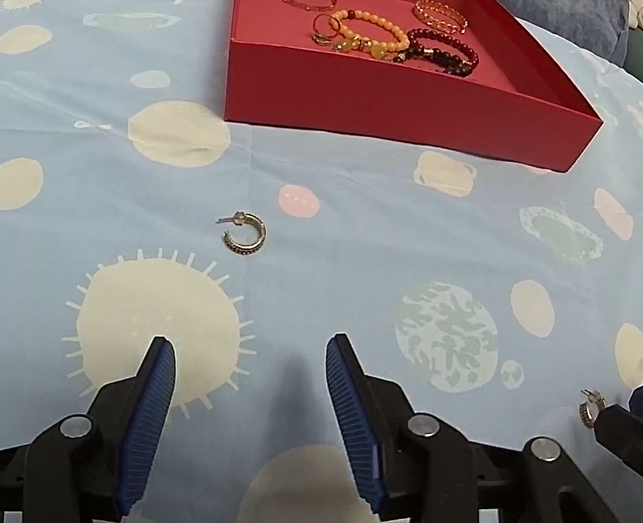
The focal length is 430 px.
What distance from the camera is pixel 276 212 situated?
0.608 feet

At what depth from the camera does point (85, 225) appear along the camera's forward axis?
15.7cm

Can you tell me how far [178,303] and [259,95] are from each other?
11.0 centimetres

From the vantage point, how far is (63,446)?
0.211ft

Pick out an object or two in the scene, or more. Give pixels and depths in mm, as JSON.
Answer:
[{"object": "light blue planet-print sheet", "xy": [7, 270], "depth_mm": 136}, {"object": "red box", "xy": [393, 118], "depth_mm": 217}]

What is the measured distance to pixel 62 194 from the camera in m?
0.161

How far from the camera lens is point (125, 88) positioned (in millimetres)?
207

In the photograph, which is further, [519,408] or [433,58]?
[433,58]

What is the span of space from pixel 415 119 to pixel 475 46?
20.5 cm

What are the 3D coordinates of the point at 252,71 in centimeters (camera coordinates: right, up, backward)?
(-3.0, 8.9, -18.4)

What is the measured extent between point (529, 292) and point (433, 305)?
0.200ft

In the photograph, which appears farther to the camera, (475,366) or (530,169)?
(530,169)

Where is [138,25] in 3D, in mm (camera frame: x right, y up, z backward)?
(-125, 168, -247)

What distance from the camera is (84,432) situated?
7.0 centimetres

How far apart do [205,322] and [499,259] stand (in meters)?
0.147

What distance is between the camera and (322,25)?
296mm

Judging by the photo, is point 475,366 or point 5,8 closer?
point 475,366

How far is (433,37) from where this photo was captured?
33.0cm
